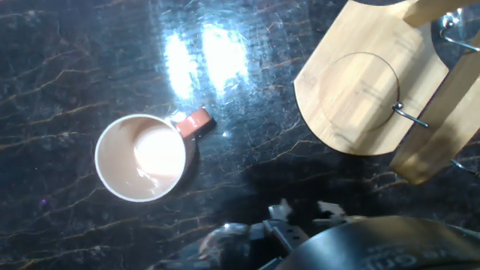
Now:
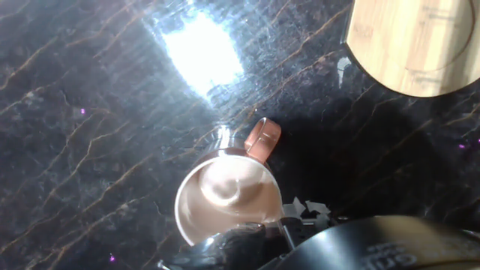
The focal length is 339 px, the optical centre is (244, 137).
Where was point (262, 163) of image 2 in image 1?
[183, 137]
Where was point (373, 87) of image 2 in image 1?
[302, 126]
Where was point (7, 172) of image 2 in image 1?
out of view
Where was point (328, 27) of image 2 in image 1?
[286, 65]
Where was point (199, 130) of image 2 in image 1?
[154, 100]
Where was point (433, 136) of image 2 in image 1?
[333, 184]
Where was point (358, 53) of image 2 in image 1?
[299, 94]
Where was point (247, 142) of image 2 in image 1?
[181, 119]
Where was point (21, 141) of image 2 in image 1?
[7, 46]
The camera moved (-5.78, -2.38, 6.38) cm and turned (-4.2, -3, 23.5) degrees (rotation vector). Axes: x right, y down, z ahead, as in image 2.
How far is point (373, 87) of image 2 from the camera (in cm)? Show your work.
In image 1: (302, 126)
Lens distortion: small
With the camera's turn undone = (302, 126) rotated by (4.2, 3, -23.5) degrees = (306, 75)
Shift in x = 306 - 373 = -67 px
Pixels from centre = 306 - 244 = 62 px
Depth = (focal length * move right - pixels from centre * move ahead) / shift = (339 * (-5.78) - 62 * 6.38) / (-67) = (-1959.42 - 395.56) / (-67) = -2354.98 / (-67) = 35.1 cm
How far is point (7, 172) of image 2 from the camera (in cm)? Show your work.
In image 1: out of view, so can't triangulate
Depth by eye ~ 35.2 cm
